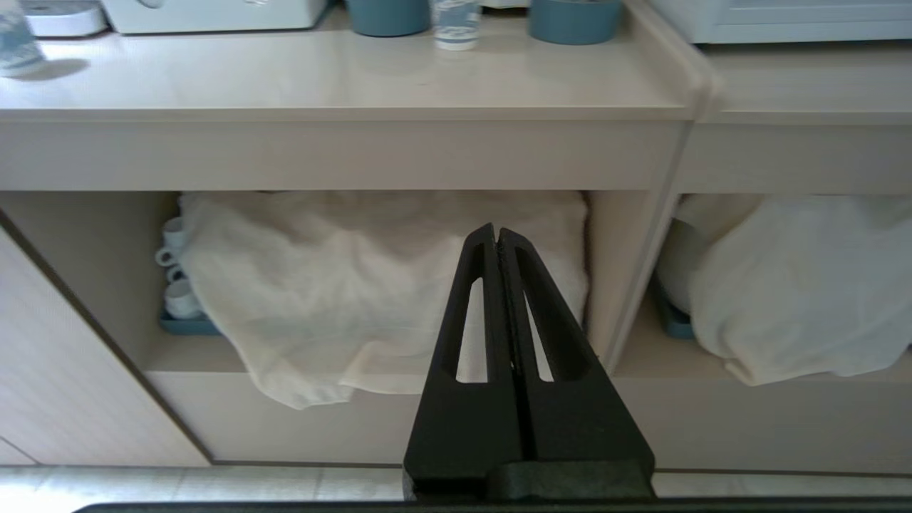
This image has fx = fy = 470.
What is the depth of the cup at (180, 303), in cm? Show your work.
True size: about 7.2 cm
Endpoints: (171, 283), (188, 319)
Apparent size = sqrt((188 - 171)^2 + (319 - 283)^2) = 40 px
Depth = focal length * true size / apparent size = 470 * 7.2 / 40 = 84.6 cm
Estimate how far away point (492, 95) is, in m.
0.483
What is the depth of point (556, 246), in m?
0.771
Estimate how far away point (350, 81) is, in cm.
51.3
